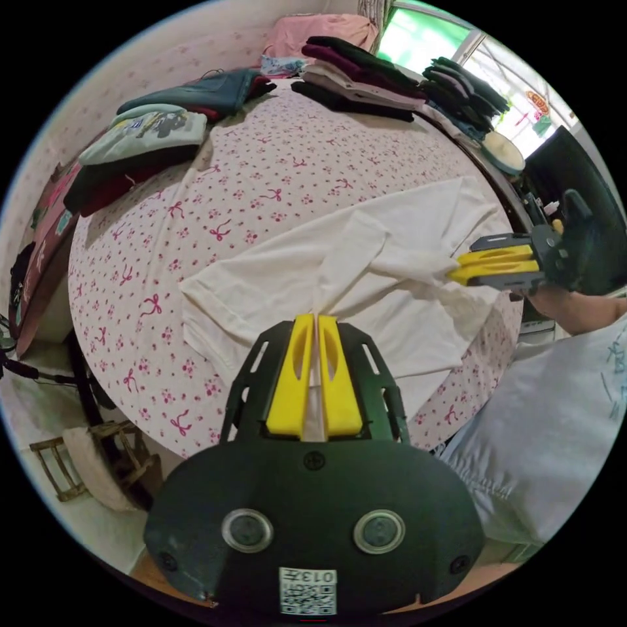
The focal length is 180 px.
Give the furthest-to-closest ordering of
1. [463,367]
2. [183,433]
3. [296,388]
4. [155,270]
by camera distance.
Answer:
[463,367], [155,270], [183,433], [296,388]

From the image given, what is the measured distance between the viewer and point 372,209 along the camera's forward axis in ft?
0.747

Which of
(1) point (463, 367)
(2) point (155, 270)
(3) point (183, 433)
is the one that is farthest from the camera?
(1) point (463, 367)

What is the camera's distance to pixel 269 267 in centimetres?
18.7

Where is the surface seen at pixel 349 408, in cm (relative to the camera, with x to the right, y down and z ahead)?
(1.4, 3.7, 6.5)

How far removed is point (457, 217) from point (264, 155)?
14.47 inches

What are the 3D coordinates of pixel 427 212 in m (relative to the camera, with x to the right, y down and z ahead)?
(0.192, -0.172, 0.249)

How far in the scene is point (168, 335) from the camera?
160mm

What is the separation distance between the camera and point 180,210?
0.610 ft

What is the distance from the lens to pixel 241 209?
200 mm

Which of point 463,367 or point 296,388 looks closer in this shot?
point 296,388

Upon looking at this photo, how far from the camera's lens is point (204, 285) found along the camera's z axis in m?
0.168

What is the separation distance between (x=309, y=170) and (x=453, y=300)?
28.5cm

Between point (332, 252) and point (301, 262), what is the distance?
37 millimetres

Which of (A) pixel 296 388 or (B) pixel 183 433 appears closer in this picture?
(A) pixel 296 388

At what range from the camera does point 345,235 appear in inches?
8.17

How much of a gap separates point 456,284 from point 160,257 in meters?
0.404

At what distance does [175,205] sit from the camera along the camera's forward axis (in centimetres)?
18.0

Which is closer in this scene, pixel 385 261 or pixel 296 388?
pixel 296 388

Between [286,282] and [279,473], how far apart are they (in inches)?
6.56

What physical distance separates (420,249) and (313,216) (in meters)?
0.154

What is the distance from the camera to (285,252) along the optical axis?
0.193 m

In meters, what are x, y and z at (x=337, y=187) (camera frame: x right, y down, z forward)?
(0.034, -0.181, 0.228)
